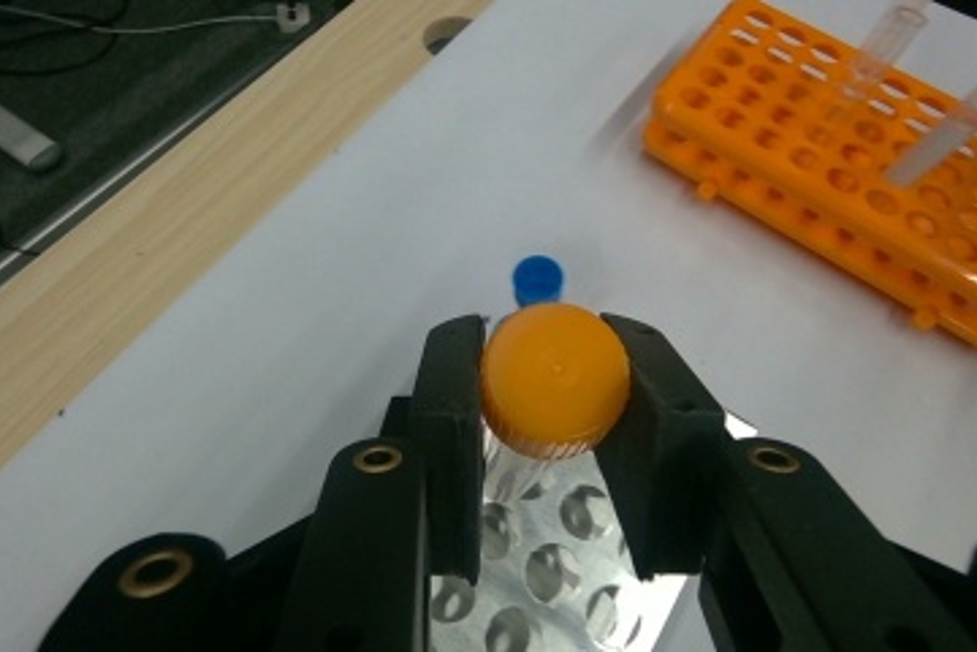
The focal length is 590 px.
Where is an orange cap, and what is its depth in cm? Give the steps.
Pixel: (554, 362)
Edge pixels: (554, 305), (554, 457)
Apparent size = 457 - 305 = 152 px
True size ≈ 2.3 cm
Distance from the camera = focal length · true size / apparent size = 590 · 2.3 / 152 = 8.9 cm
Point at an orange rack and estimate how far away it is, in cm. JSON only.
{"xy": [951, 240], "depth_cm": 30.2}
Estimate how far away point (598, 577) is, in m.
0.193
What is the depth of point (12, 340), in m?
0.312
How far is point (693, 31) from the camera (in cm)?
42.3
